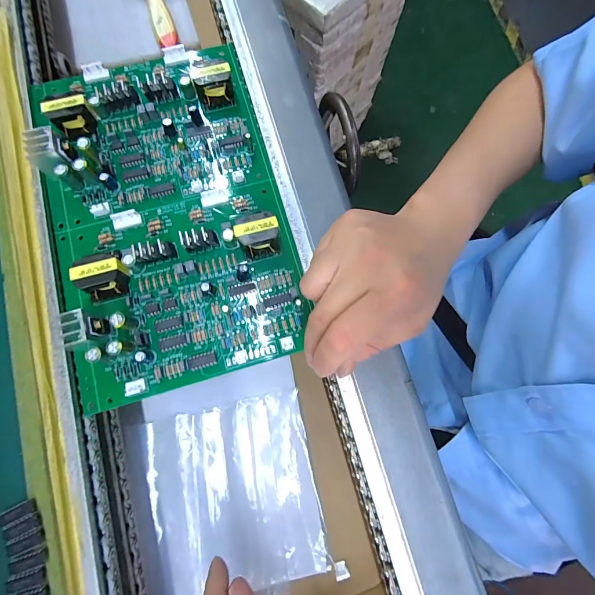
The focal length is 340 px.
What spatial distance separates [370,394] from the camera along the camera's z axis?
215 mm

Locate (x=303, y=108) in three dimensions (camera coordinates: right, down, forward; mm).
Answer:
(5, -144, 257)

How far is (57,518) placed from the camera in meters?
0.194

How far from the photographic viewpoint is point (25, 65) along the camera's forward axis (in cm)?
27.3

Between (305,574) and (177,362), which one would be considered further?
(305,574)

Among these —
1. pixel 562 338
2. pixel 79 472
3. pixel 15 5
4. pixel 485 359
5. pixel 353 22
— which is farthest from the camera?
pixel 353 22

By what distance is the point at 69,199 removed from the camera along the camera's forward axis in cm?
25.0

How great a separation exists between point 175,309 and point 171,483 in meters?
0.171

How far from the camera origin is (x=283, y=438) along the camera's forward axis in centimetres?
31.2

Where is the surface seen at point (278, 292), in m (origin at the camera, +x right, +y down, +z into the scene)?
(-0.014, -0.003, 0.239)

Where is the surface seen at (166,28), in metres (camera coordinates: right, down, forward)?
(-0.148, -0.302, 0.379)

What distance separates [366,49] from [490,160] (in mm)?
737

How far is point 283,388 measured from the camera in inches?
12.72

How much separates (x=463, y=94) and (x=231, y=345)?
1.461 m

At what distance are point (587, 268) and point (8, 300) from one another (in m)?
0.334

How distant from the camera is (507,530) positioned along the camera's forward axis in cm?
29.8

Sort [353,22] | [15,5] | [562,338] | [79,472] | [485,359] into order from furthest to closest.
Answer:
1. [353,22]
2. [15,5]
3. [485,359]
4. [79,472]
5. [562,338]

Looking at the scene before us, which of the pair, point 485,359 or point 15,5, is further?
point 15,5

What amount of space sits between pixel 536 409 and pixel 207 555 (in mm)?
279

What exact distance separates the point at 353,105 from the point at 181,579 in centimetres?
114.2

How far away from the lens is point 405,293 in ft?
0.574

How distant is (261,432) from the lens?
1.029 ft
